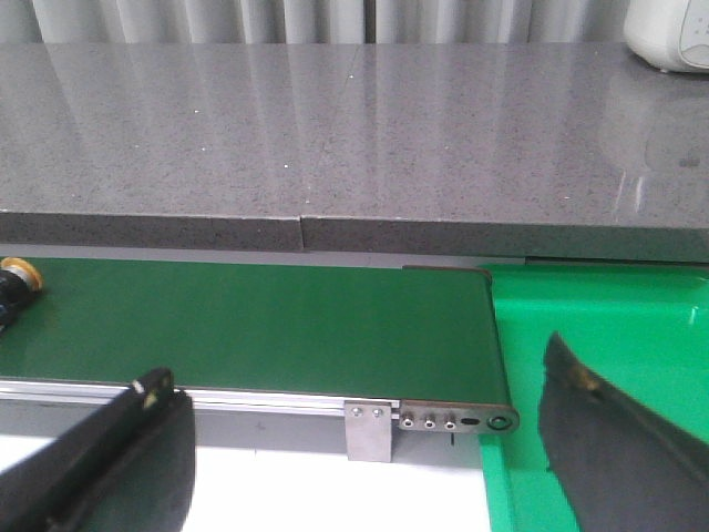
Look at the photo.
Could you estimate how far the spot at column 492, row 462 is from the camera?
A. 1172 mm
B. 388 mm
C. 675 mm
B

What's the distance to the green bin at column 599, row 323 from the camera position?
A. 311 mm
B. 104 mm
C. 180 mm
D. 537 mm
D

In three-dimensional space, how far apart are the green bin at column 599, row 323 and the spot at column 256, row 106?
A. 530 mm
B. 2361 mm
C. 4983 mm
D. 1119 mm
A

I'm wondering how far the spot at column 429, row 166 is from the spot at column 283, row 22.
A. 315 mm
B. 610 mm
B

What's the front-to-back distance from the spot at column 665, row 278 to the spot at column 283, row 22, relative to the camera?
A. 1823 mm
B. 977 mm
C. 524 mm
C

